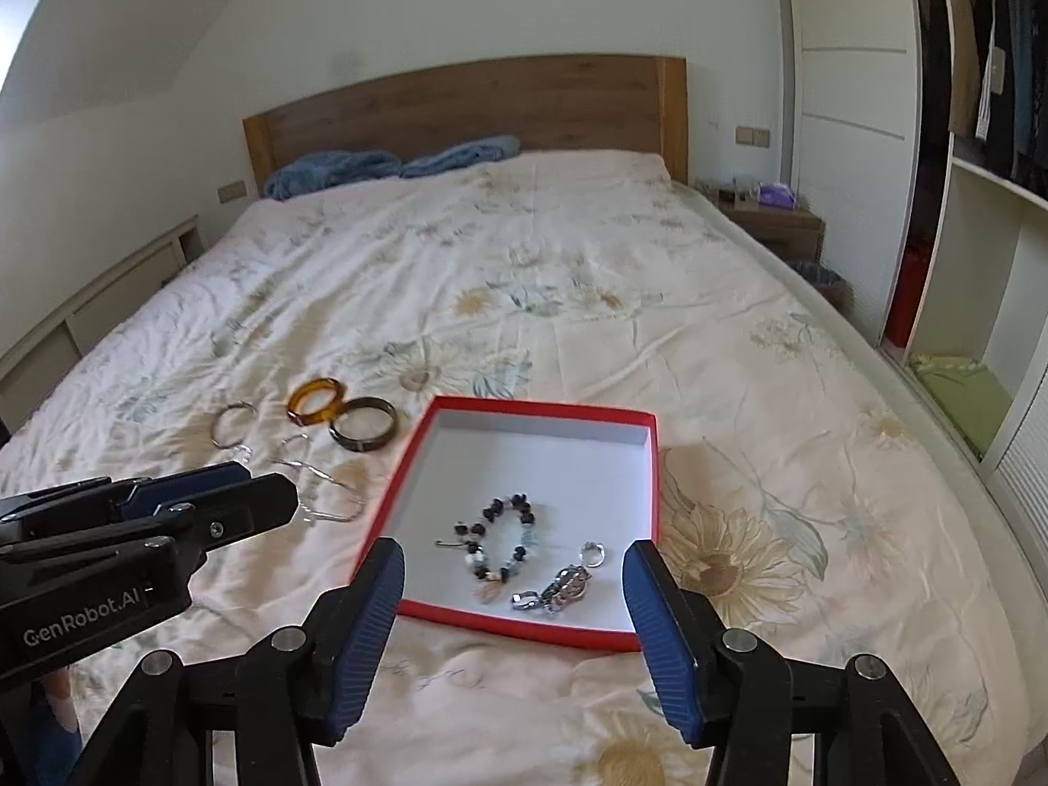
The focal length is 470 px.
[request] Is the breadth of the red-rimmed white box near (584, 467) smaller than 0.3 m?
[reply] Yes.
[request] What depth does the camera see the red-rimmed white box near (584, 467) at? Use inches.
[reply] The red-rimmed white box near (584, 467) sits about 16.1 in away.
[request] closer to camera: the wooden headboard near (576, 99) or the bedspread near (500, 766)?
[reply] The bedspread, I think.
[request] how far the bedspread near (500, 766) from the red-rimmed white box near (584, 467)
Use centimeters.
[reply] roughly 25.9 cm
